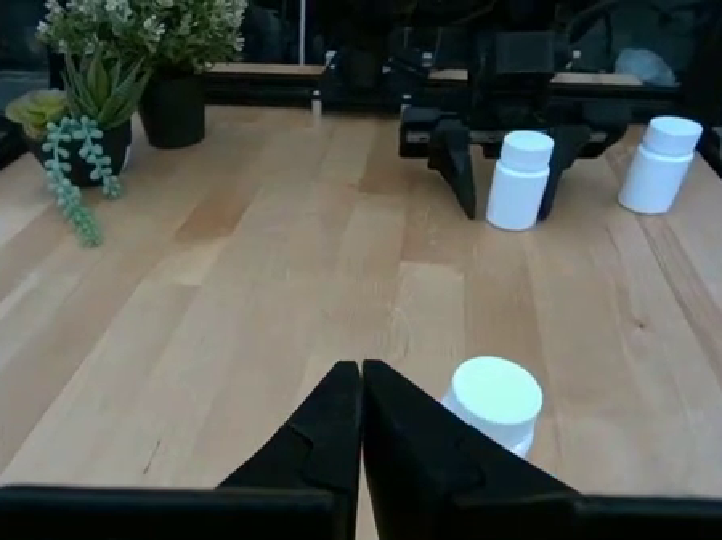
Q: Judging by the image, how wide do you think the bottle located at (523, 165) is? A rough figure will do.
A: Something like 4 centimeters.
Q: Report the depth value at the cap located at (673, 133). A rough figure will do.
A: 40 centimeters from the camera.
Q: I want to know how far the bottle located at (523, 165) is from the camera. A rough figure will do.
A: I'd say 39 centimeters.
